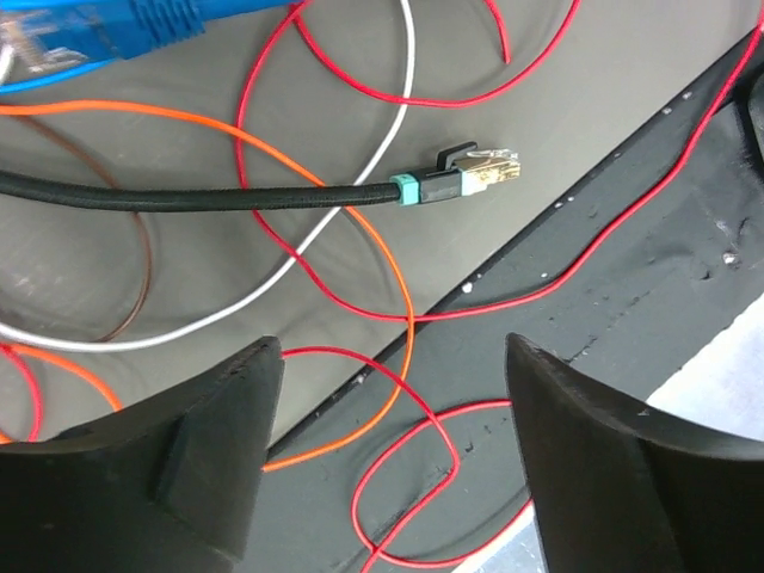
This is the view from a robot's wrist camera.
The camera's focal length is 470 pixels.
Tell me the distance between the camera and the blue plug. Reply in plain English. Answer: The camera depth at the blue plug is 110 millimetres.
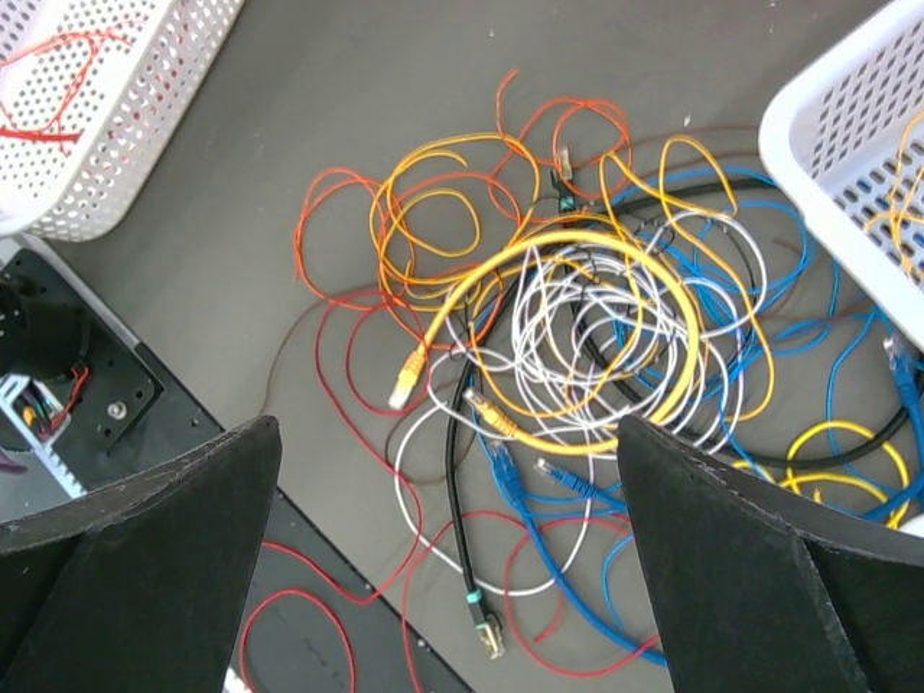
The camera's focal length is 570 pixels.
Tell me the distance between the camera and the white basket near <72, 195>. Reply in plain English. Answer: The camera depth at the white basket near <72, 195> is 424 millimetres.
